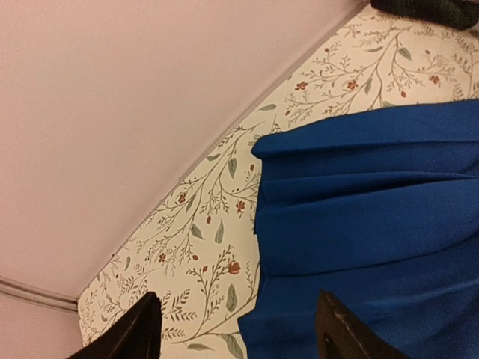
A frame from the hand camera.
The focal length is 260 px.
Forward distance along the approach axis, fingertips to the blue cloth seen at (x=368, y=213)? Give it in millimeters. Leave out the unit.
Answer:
93
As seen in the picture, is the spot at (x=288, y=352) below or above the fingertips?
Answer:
below
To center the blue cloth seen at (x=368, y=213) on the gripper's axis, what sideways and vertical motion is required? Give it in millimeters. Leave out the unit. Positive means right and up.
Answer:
105, -20
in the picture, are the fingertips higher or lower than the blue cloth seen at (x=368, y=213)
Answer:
lower
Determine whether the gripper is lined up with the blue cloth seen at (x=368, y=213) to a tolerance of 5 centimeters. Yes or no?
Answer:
no
